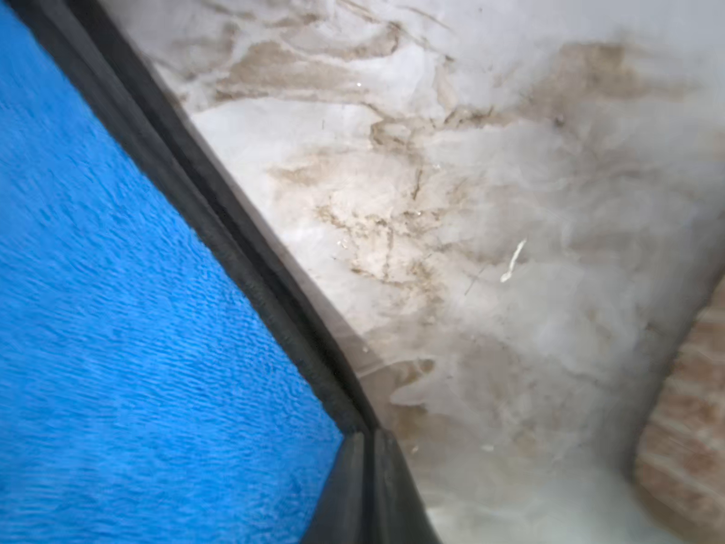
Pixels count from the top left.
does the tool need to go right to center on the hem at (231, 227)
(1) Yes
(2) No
2
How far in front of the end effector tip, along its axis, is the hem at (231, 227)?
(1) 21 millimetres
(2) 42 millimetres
2
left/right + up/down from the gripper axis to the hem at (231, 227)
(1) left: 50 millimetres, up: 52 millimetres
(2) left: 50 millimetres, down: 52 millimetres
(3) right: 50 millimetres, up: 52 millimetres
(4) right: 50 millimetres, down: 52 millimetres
1
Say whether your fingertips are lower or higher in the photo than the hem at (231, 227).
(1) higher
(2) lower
2
